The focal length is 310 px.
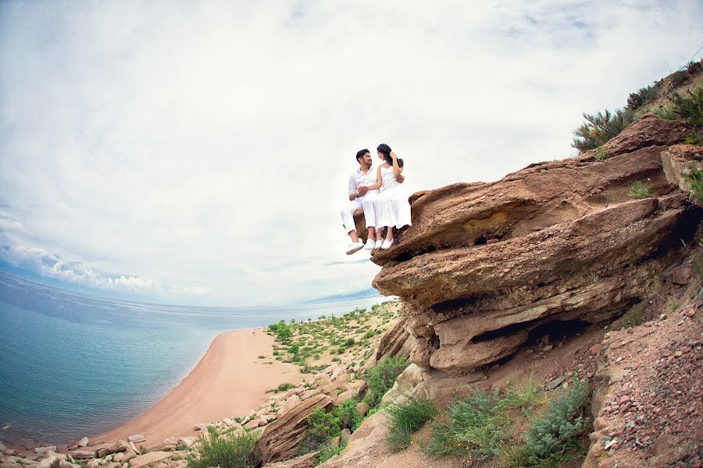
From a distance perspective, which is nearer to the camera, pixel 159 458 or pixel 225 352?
pixel 159 458

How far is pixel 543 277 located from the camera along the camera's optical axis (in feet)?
19.9

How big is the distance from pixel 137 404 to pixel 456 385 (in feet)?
74.3

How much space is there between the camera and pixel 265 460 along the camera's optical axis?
10250mm

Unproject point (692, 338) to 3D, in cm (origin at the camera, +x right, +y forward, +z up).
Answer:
(371, 341, -113)

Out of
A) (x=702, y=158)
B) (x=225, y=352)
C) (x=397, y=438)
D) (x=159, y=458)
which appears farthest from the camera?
(x=225, y=352)

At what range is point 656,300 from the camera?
5.20m

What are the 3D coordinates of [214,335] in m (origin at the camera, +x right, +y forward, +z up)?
(-22.98, 52.62, -17.09)

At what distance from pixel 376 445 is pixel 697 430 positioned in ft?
19.5

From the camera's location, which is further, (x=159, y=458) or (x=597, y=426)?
(x=159, y=458)

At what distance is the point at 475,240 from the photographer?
22.7 feet

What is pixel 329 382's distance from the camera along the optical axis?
1688cm

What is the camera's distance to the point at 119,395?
21.7 meters

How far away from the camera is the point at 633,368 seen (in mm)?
3695

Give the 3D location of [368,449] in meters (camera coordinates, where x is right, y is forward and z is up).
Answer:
(0.37, 6.94, -4.77)

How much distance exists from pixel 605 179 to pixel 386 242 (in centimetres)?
456

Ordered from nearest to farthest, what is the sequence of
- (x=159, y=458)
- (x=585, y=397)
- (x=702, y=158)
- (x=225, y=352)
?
(x=585, y=397) → (x=702, y=158) → (x=159, y=458) → (x=225, y=352)

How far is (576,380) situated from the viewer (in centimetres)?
446

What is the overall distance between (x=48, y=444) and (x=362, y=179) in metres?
18.5

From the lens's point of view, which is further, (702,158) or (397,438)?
(397,438)

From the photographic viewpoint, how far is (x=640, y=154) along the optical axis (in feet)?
20.1

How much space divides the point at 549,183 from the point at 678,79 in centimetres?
1036

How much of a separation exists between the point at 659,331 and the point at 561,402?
156cm
